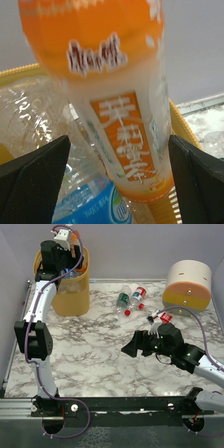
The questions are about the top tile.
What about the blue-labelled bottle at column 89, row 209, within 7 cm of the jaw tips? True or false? true
